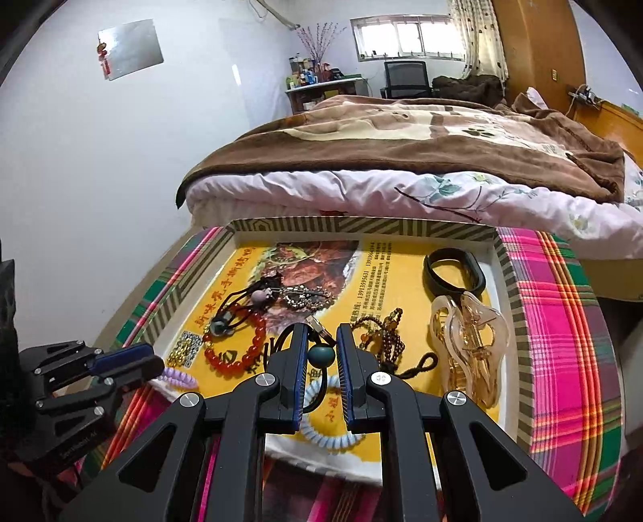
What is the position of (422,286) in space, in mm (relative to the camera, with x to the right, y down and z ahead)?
(95, 16, 215)

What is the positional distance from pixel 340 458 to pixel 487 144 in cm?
89.7

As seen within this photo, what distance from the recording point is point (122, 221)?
97.8cm

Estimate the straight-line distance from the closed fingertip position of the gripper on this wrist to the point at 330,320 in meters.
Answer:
0.082

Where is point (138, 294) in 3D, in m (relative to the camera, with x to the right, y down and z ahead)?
(-1.017, 0.142, 1.111)

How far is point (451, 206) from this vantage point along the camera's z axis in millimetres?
438

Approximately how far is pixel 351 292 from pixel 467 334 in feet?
0.383

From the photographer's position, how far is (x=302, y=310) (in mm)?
224

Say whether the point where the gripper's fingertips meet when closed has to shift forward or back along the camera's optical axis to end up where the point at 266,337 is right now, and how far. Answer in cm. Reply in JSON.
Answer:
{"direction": "forward", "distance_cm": 8.0}

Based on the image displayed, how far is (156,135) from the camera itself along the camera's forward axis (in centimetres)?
104.0

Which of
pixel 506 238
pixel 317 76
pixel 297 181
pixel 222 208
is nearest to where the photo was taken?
pixel 506 238

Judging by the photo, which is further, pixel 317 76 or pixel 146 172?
pixel 317 76

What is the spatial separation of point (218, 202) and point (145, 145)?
2.894ft

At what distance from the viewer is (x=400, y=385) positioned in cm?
7.5

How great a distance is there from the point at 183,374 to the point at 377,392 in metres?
0.189

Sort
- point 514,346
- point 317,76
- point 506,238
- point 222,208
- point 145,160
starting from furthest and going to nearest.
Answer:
point 317,76, point 145,160, point 222,208, point 506,238, point 514,346

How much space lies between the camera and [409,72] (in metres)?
1.733

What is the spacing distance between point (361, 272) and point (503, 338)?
0.496ft

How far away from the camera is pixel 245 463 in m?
0.045

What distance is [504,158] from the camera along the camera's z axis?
1.732 feet

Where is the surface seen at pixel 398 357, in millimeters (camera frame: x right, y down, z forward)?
(56, 63, 163)

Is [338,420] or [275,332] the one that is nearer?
[338,420]

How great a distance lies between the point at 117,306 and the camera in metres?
0.990

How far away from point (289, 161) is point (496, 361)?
0.655 m

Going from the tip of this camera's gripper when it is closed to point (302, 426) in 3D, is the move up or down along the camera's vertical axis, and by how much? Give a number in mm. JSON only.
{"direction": "down", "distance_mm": 70}

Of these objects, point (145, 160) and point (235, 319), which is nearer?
point (235, 319)

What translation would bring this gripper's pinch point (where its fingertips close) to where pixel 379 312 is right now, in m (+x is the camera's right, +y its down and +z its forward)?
(0.050, 0.000, 0.075)
